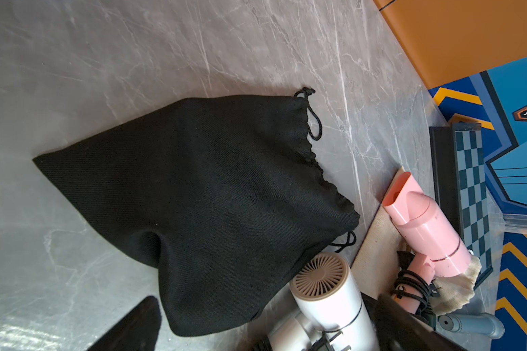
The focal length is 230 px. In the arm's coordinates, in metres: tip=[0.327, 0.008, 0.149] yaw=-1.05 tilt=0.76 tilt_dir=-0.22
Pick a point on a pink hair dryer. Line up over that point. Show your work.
Pink hair dryer: pixel (443, 256)
Where the gripper would land: (199, 254)
Offset right in the image ≈ 0.353 m
Offset up in the image ≈ -0.042 m
Image right, in the arm's axes = (cos(yaw), sin(yaw)) = (cos(-1.05), sin(-1.05)) = (0.498, -0.867)
Image up, in the arm's axes = (-sin(yaw), cos(yaw)) = (0.867, 0.498)
Move = offset right × image right + offset up × image up = 0.353 × (0.498, -0.867) + (-0.042) × (0.867, 0.498) = (0.139, -0.327) m
Target = tip + move = (0.327, 0.008) + (0.139, -0.327) = (0.466, -0.319) m
Distance to move = √(0.139² + (-0.327)²) = 0.355 m
Lined up to begin with (within 0.02 m)? 0.355 ≥ 0.02, so no
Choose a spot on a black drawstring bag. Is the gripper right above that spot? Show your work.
Black drawstring bag: pixel (199, 185)
Where the gripper would land: (199, 254)
Offset right in the image ≈ -0.001 m
Offset up in the image ≈ 0.051 m
Image right, in the arm's axes = (cos(yaw), sin(yaw)) = (cos(-1.05), sin(-1.05)) = (0.498, -0.867)
Image up, in the arm's axes = (-sin(yaw), cos(yaw)) = (0.867, 0.498)
Move = offset right × image right + offset up × image up = -0.001 × (0.498, -0.867) + 0.051 × (0.867, 0.498) = (0.044, 0.026) m
Target = tip + move = (0.327, 0.008) + (0.044, 0.026) = (0.371, 0.034) m
Distance to move = √(0.044² + 0.026²) = 0.051 m
Lined up (within 0.02 m)? 0.051 ≥ 0.02, so no
